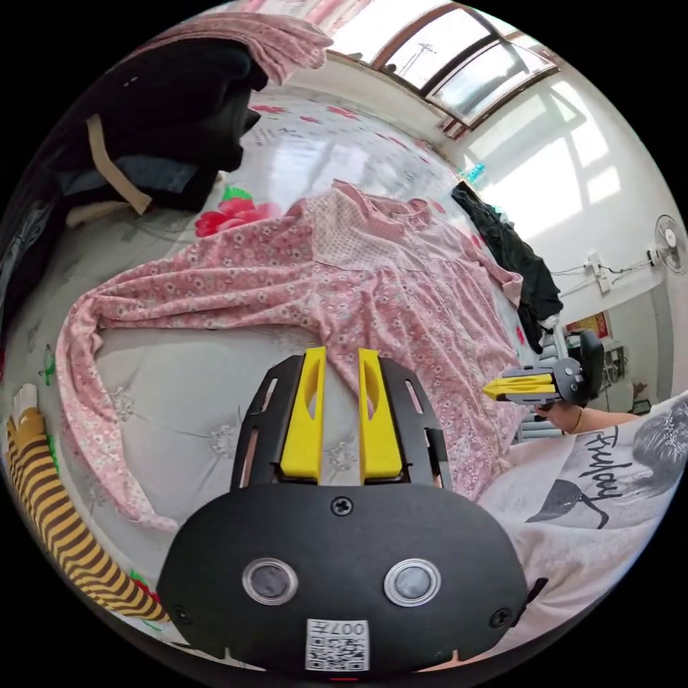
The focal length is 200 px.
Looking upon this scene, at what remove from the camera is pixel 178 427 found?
13.2 centimetres

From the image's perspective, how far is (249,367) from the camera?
0.580ft

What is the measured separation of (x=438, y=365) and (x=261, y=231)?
11.36 inches

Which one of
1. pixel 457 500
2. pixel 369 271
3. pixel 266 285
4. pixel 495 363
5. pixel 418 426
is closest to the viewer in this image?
pixel 457 500

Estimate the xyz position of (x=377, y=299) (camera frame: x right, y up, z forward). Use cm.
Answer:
(3.7, 6.0, 23.8)

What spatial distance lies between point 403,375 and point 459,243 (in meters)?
0.507

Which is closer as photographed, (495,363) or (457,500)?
(457,500)

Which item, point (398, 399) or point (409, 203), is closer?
point (398, 399)

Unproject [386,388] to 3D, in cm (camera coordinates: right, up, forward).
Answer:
(1.9, -1.8, 9.2)

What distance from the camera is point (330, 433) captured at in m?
0.193

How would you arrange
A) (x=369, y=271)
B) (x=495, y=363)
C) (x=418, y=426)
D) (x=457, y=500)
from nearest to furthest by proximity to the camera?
(x=457, y=500) → (x=418, y=426) → (x=369, y=271) → (x=495, y=363)

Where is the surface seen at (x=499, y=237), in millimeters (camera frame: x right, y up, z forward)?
(694, 507, 671)

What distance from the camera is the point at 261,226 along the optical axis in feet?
0.650

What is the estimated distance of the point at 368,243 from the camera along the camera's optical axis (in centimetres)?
27.0

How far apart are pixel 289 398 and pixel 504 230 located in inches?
45.92

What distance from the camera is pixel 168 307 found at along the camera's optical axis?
0.467ft

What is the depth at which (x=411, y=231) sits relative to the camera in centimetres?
33.9

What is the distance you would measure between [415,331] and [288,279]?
172mm

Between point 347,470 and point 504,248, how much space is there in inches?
40.28

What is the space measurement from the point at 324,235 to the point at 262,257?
0.275 ft

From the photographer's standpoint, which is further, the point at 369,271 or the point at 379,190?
the point at 379,190

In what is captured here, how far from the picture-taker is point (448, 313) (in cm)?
31.0

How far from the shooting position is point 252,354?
181 millimetres
